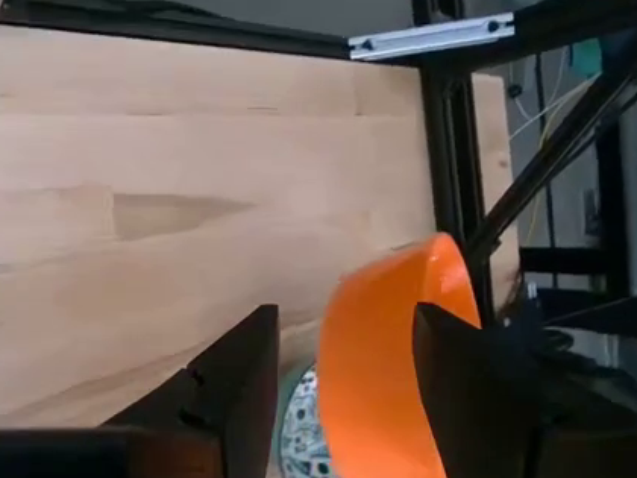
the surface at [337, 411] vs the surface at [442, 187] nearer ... surface at [337, 411]
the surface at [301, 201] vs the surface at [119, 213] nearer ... surface at [119, 213]
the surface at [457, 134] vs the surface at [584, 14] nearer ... surface at [584, 14]
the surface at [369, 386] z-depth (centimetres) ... 16.3
